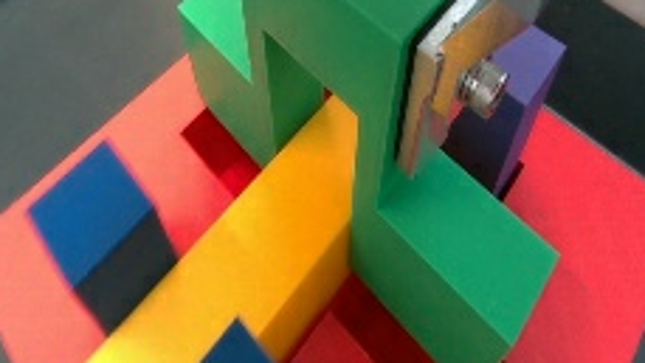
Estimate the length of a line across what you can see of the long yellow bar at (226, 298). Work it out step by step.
Real span ≈ 5.1 cm
Edge pixels: (178, 262), (294, 348)
Span in pixels = sqrt((294 - 178)^2 + (348 - 262)^2) = 144 px
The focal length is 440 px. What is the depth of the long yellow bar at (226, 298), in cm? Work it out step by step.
Distance from the camera = focal length * real span / span in pixels = 440 * 5.1 / 144 = 15.6 cm
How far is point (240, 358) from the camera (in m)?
0.12
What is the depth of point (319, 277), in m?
0.16
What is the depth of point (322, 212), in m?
0.16
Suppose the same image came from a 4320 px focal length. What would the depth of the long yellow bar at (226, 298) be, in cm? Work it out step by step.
Distance from the camera = focal length * real span / span in pixels = 4320 * 5.1 / 144 = 153.0 cm
